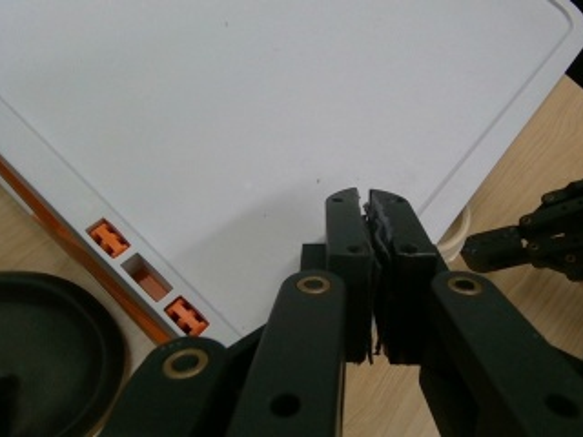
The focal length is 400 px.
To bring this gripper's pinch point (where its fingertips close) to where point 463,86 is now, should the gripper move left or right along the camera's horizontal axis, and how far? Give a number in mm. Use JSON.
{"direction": "right", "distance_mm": 49}

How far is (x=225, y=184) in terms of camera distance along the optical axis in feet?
0.371

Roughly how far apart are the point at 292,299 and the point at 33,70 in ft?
0.333

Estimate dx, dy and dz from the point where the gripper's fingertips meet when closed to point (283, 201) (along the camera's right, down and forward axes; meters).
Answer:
(-0.021, -0.012, 0.003)

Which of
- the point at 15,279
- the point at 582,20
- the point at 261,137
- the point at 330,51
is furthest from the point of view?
the point at 15,279

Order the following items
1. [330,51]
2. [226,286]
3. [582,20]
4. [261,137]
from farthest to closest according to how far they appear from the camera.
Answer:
1. [582,20]
2. [330,51]
3. [261,137]
4. [226,286]

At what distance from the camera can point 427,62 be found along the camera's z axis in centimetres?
15.2

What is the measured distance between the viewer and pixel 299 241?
11.1 cm

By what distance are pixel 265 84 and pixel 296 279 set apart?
0.081m

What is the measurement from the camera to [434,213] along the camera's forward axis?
0.120m

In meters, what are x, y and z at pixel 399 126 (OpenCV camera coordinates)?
(0.038, -0.032, 0.135)

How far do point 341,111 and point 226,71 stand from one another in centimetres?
4.0

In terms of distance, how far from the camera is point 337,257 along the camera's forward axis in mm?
77

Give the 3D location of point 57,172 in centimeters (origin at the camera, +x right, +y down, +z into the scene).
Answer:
(-5.8, -1.1, 10.2)

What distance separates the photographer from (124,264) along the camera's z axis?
9.6 centimetres

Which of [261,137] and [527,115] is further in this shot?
[527,115]

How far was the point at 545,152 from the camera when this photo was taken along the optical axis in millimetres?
394

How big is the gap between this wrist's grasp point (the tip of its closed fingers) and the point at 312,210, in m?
0.017

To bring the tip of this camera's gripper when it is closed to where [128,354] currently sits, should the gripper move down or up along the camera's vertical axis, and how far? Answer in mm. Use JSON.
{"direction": "down", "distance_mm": 73}

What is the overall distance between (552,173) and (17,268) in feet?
1.503

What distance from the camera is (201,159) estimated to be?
115mm

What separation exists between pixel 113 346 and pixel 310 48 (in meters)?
0.194

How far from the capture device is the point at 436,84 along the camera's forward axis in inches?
5.82

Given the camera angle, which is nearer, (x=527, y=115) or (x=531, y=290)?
(x=527, y=115)

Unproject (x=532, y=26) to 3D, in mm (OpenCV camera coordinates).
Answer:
(115, -92, 179)

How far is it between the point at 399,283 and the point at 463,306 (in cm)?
1.6
